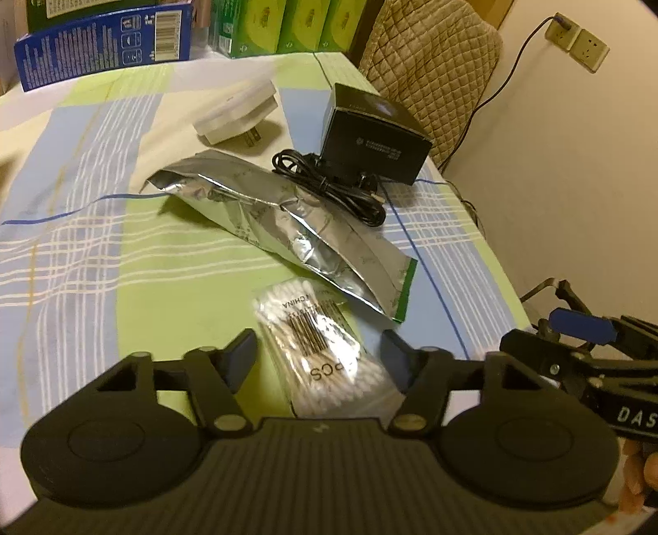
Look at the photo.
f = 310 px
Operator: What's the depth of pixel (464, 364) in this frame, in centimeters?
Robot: About 8.6 cm.
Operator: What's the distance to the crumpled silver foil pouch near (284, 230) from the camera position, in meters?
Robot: Maybe 0.169 m.
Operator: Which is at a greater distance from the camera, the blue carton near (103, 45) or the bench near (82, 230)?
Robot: The blue carton, by depth.
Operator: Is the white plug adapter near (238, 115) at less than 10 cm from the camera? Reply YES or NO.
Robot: NO
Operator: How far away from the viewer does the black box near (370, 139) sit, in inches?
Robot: About 8.3 in.
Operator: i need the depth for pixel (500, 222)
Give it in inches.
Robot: Somewhere near 28.8 in.
